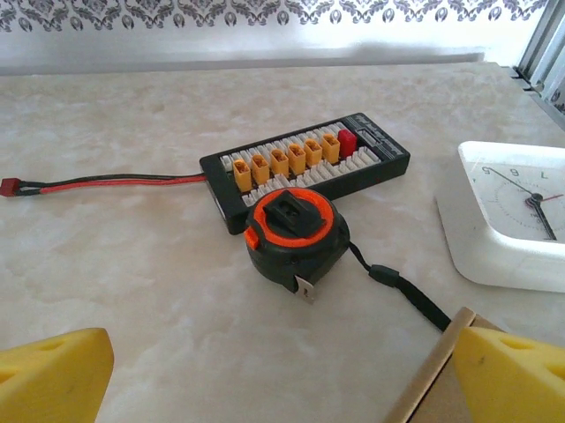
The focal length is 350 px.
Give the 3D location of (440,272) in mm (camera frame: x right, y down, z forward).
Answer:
(94, 34, 206)

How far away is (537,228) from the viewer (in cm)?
18.7

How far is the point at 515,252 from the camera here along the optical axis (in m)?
0.174

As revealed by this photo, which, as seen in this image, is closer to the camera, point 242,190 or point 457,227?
point 457,227

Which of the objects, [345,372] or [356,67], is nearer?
[345,372]

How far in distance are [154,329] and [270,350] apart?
0.064 m

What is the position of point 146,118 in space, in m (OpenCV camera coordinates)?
(-0.130, -0.093, 0.330)

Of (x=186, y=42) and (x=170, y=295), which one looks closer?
(x=170, y=295)

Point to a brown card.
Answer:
[428, 388]

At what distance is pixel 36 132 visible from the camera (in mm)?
319

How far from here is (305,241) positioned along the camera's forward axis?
181 mm

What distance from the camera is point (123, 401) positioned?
162 millimetres

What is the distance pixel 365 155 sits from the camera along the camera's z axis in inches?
10.03

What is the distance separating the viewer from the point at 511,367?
0.073 m

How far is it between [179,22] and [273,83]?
0.137 meters

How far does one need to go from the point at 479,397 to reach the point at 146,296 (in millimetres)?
172

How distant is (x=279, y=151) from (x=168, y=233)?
96mm

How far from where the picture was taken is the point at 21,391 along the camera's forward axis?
63 millimetres
